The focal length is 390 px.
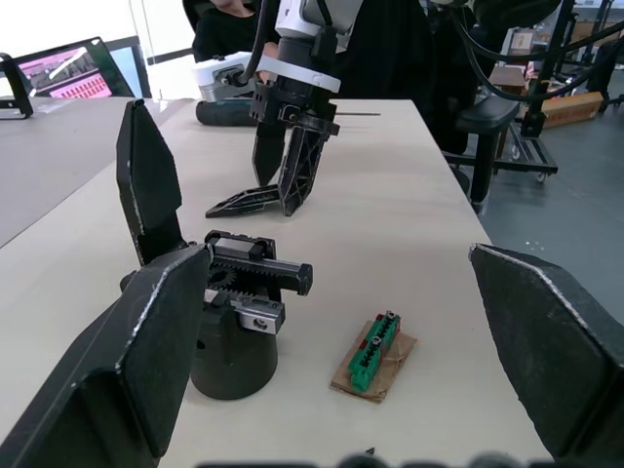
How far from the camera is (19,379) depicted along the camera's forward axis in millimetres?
202

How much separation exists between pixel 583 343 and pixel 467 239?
261 mm

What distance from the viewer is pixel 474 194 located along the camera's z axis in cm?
93.7

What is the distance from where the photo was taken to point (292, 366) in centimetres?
20.9

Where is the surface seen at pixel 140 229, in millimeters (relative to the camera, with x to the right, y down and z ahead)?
(-69, -1, 156)

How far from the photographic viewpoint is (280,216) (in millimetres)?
341

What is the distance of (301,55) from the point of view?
0.284 metres

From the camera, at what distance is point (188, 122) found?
0.593 m

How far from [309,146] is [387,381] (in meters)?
0.187

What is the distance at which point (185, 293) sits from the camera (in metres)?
0.081

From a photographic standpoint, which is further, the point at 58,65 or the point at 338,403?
the point at 58,65

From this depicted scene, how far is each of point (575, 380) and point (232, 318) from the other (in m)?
0.122

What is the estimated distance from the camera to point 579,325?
0.205ft

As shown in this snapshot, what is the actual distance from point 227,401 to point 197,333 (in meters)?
0.118

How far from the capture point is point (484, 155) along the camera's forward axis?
0.874 m

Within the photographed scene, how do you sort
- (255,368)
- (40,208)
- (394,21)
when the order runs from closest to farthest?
(255,368) < (40,208) < (394,21)

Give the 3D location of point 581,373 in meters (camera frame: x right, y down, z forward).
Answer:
(0.044, 0.023, 0.061)

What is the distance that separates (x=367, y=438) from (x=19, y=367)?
0.190m

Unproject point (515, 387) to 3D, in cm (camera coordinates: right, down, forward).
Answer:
(4.3, 3.3, 8.1)

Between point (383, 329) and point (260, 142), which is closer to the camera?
point (383, 329)

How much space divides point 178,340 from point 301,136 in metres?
0.244

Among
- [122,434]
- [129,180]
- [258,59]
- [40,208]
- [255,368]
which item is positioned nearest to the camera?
[122,434]

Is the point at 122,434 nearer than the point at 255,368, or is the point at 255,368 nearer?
the point at 122,434
